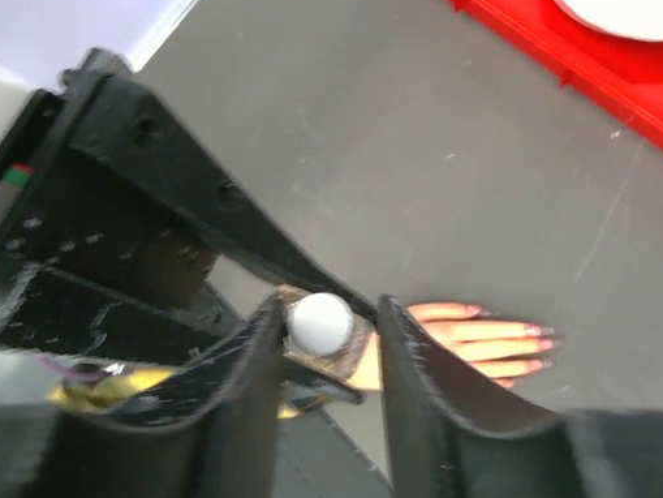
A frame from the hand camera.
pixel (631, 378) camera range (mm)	451
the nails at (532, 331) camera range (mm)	456
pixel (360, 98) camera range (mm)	576
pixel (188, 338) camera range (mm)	153
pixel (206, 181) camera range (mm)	148
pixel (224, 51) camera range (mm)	644
